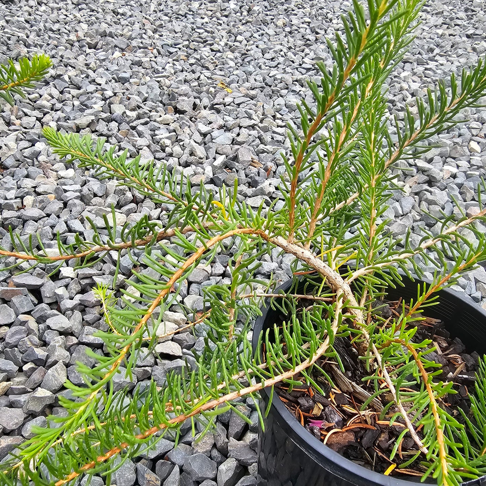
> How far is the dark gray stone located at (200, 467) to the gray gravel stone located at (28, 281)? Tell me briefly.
About 0.204 metres, straight-line.
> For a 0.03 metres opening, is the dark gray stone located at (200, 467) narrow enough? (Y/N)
Y
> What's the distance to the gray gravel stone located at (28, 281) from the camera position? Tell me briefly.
Approximately 0.492 metres.
